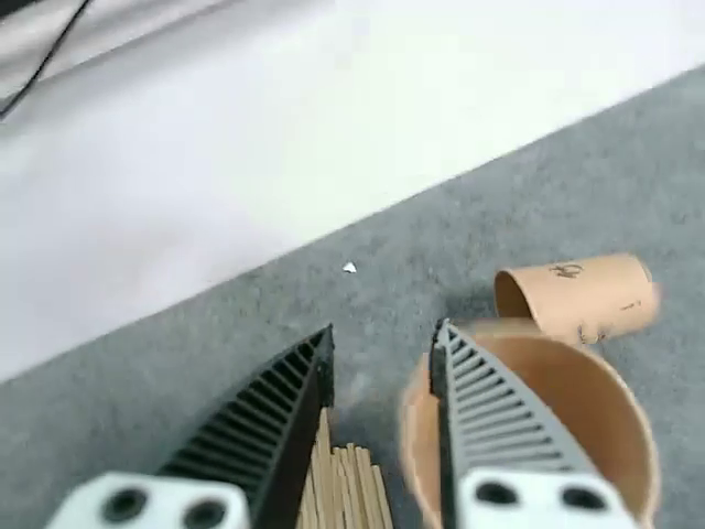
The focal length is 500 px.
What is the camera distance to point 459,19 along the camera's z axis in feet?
1.143

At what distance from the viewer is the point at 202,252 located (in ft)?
1.419

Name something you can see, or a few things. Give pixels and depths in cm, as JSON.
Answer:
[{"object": "top cup", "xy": [595, 431], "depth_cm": 18.1}]

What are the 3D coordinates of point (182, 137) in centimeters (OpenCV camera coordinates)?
(-11.7, -8.7, 34.5)

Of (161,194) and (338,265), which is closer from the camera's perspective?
(161,194)

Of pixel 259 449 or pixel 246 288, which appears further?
pixel 246 288

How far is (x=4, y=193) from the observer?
332mm

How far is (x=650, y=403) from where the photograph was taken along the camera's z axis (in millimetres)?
326

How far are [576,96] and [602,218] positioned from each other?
11.7cm

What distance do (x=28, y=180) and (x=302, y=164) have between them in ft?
0.618

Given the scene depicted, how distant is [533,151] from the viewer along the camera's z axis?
0.461m

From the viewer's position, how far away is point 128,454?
39.7 cm

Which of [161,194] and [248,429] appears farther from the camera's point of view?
[161,194]

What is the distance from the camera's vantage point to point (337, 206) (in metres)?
0.445

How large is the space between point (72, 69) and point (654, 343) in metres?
0.411

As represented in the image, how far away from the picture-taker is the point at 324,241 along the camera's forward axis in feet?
1.525

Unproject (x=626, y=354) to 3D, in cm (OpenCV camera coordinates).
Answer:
(18.9, 6.3, 34.6)

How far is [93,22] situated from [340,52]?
5.96 inches
